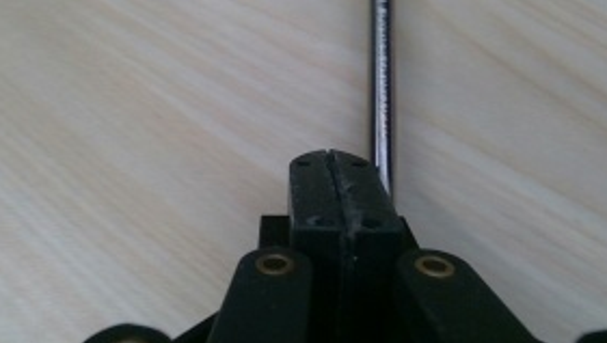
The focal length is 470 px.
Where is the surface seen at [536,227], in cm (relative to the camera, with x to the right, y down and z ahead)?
(5.7, 1.4, 11.7)

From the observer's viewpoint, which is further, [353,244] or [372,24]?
[372,24]

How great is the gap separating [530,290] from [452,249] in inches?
0.76

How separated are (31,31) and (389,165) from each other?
0.378ft

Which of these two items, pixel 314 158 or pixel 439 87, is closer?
pixel 314 158

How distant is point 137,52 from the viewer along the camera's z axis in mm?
135

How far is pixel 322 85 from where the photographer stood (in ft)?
0.427

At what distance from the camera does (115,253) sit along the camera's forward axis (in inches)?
4.69

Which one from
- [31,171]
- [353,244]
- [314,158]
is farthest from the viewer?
[31,171]

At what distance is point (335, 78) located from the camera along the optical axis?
0.429 feet

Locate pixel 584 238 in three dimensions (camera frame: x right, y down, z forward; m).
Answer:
(0.067, 0.016, 0.116)

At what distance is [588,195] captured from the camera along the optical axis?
11.9 centimetres

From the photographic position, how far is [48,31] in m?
0.138

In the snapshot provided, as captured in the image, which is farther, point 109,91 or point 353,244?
point 109,91

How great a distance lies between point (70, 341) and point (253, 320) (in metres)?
0.078

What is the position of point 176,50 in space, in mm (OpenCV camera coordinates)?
(-37, -36, 135)

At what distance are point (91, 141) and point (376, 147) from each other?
7.8 cm

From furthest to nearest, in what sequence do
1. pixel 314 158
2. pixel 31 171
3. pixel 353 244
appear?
1. pixel 31 171
2. pixel 314 158
3. pixel 353 244

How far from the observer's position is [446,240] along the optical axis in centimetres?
11.7

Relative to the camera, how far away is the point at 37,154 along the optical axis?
0.418 feet

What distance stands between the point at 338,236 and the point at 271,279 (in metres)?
0.014

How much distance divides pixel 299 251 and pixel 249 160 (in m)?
0.054

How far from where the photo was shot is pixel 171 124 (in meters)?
0.128
